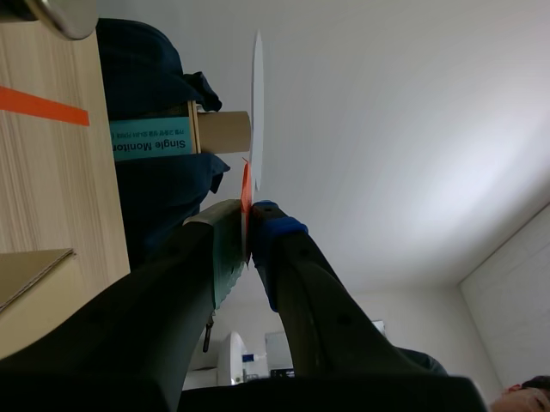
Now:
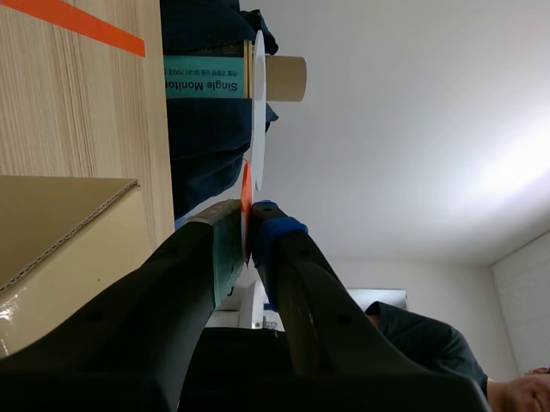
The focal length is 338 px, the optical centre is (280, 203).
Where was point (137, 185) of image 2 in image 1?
[73, 254]
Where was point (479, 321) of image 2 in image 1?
[457, 341]
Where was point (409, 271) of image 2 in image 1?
[383, 300]
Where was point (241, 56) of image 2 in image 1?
[186, 115]
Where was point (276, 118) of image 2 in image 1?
[228, 168]
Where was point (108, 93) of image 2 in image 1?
[51, 165]
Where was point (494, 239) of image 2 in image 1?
[457, 258]
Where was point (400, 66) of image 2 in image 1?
[342, 108]
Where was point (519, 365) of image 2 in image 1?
[502, 380]
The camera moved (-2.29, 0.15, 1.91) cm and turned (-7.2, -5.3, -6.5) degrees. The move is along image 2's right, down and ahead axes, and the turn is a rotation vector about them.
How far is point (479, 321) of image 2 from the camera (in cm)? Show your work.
Same point in image 1: (457, 341)
Lens distortion: small
With the camera's turn undone = (457, 341) rotated by (7.2, 5.3, 6.5) degrees = (474, 320)
Disparity in x = 474 - 479 = -5 px, too small to triangulate
Estimated depth ≈ 219.7 cm
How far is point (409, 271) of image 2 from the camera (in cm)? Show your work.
Same point in image 1: (383, 300)
Lens distortion: small
With the camera's turn undone = (383, 300) rotated by (7.2, 5.3, 6.5) degrees = (405, 270)
Disparity in x = 405 - 409 = -4 px, too small to triangulate
Estimated depth ≈ 237.7 cm
